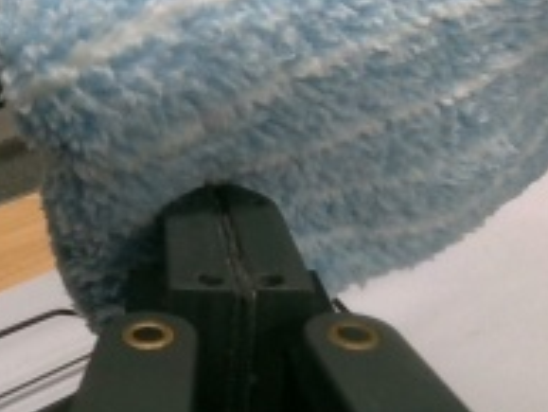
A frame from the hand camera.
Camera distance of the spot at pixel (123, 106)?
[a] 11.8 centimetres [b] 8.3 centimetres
b
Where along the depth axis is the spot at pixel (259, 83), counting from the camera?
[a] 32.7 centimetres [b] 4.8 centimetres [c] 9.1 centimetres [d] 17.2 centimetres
c
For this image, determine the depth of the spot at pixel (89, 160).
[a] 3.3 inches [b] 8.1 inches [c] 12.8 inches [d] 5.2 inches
a
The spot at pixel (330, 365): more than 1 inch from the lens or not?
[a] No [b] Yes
b
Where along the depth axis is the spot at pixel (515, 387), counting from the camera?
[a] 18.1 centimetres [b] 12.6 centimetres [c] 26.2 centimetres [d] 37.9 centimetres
d
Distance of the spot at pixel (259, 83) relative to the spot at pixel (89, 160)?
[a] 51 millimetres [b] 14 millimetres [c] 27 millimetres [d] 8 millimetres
c
